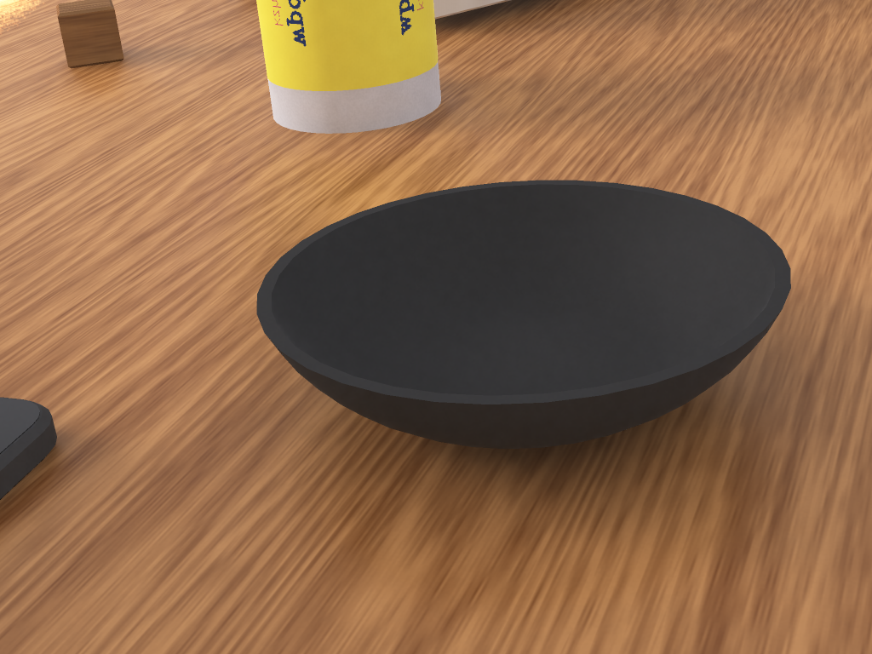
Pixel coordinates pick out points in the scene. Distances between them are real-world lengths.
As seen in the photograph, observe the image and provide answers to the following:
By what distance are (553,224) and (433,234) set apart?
0.029 metres

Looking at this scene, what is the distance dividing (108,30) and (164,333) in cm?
28.6

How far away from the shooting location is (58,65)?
21.96 inches

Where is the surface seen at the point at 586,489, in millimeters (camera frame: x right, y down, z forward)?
(27, 30, 232)

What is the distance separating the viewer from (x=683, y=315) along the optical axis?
10.78 inches

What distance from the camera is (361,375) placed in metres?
0.264

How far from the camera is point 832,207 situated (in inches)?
13.47

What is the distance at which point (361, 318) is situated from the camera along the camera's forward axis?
0.282 metres

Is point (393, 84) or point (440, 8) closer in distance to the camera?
point (393, 84)

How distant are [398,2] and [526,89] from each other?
66mm

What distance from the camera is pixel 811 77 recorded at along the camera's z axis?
450 mm

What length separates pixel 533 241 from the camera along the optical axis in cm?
30.2

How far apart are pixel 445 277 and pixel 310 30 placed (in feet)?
0.518

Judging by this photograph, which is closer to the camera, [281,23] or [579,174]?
[579,174]

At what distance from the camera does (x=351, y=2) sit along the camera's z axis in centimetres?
41.7

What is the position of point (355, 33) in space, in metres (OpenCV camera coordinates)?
(-0.027, -0.097, 0.421)

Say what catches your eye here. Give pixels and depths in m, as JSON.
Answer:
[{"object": "block", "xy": [89, 32], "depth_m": 0.547}]

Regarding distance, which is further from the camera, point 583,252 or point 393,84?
point 393,84
